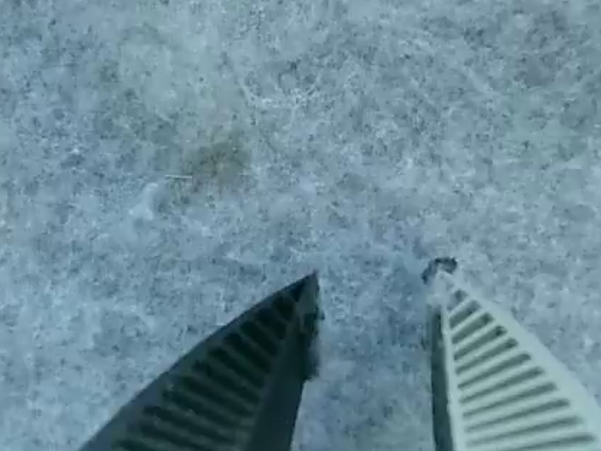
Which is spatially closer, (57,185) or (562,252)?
(562,252)

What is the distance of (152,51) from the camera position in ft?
0.478

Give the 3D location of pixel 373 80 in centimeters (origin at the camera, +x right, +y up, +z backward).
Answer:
(1.5, 3.0, -13.3)

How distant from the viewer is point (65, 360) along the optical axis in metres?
0.149

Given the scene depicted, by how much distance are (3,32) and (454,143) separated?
10.8cm

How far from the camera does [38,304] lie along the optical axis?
0.151 m

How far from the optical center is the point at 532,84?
0.409 feet

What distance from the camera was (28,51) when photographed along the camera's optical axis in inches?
6.07

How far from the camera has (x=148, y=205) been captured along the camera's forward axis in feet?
0.474

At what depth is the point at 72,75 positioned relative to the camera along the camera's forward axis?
151mm

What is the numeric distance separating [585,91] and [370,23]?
45 mm

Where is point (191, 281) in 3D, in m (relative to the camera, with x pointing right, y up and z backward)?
(-0.023, -0.012, -0.142)

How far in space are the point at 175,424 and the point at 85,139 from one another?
0.259 ft

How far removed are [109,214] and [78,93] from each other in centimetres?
2.9

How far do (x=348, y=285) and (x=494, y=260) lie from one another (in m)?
0.029

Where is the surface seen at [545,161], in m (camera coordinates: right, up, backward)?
(0.047, 0.012, -0.124)

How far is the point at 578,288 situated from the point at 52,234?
11.2 cm

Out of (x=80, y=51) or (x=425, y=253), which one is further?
(x=80, y=51)

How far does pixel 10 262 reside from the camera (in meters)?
0.153

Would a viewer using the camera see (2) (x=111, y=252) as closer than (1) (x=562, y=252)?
No

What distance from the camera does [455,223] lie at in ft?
0.419
